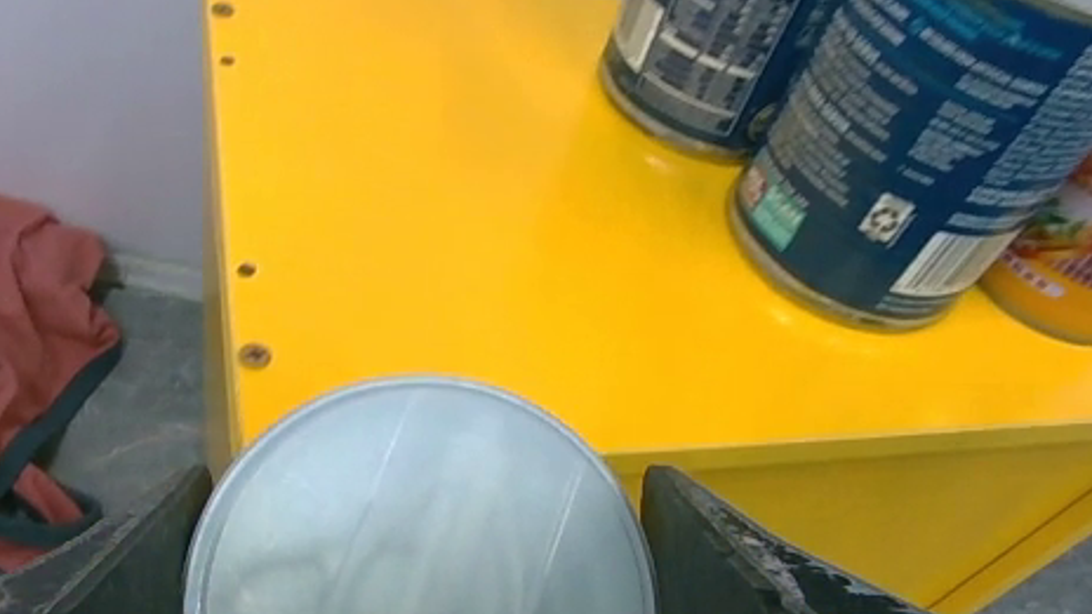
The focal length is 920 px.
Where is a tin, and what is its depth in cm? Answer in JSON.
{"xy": [1001, 27], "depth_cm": 22.0}
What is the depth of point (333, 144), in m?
0.301
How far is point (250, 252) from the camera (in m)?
0.263
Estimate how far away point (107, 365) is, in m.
0.644
